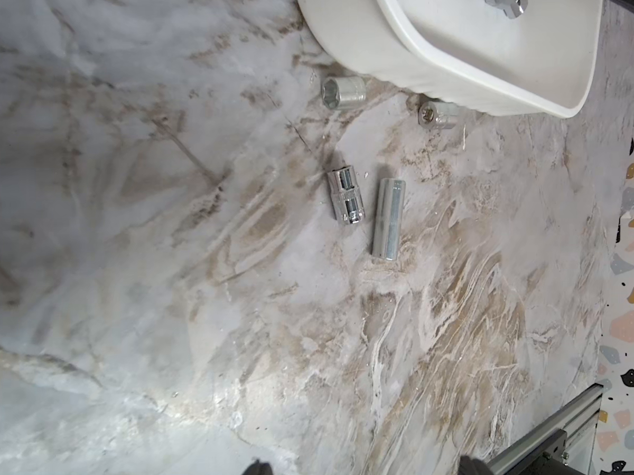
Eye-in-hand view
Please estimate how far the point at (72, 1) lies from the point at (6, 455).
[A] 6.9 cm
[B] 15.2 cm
B
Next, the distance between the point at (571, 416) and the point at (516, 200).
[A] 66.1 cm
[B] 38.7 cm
B
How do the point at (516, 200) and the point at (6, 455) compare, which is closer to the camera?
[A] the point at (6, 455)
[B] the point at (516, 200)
A
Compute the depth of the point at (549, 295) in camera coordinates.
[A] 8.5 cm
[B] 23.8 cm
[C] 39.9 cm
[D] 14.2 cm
C
